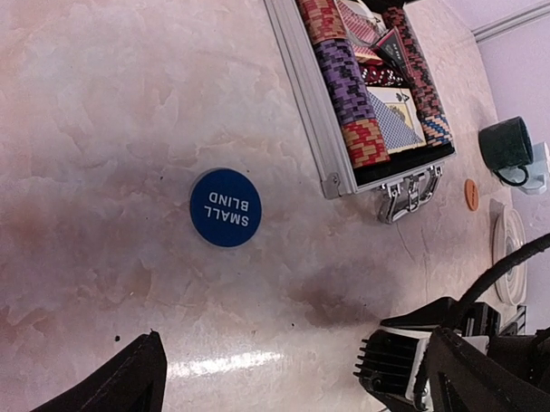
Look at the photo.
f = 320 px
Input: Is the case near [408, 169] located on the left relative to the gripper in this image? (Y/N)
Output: N
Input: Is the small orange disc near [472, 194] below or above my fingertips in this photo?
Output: above
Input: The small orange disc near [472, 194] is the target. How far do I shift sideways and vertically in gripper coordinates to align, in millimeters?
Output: right 277 mm and down 103 mm
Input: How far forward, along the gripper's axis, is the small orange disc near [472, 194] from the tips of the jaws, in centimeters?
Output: 32.9 cm
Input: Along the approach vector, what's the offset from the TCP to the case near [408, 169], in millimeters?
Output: 195 mm
